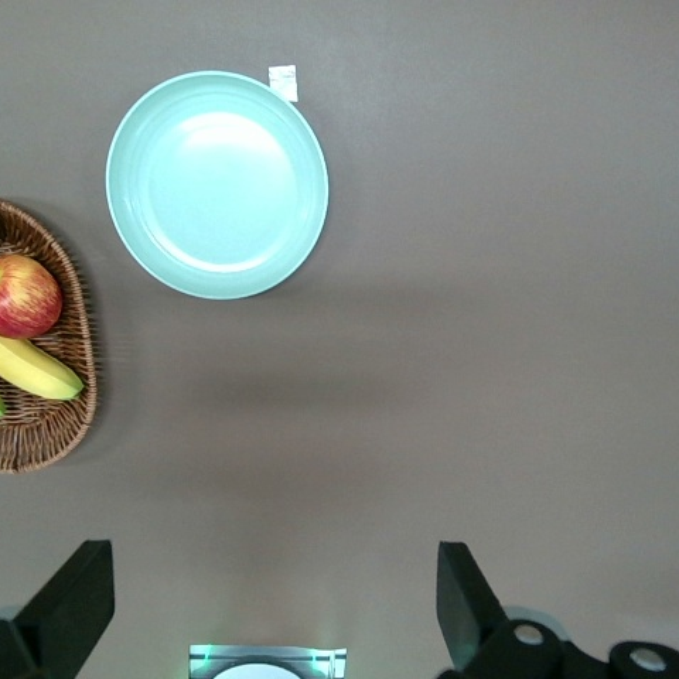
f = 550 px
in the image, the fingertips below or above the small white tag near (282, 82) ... below
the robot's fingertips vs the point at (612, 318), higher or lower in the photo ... lower
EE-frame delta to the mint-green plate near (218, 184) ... 3 inches left; 7 inches up; 14 inches forward
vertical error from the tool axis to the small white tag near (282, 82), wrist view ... 11 inches up
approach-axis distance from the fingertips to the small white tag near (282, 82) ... 14 inches
